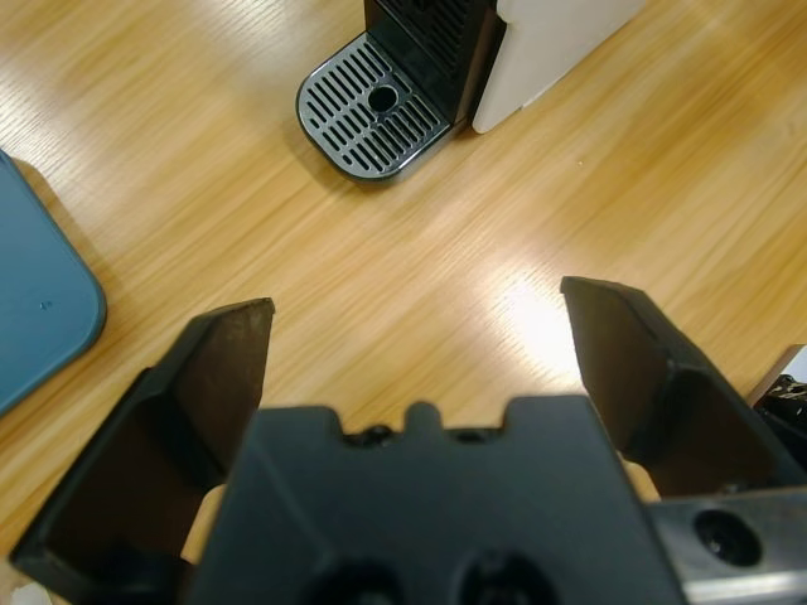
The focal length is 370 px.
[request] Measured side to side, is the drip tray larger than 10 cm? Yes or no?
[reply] no
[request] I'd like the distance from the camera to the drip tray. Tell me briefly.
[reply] Somewhere near 24.1 cm.
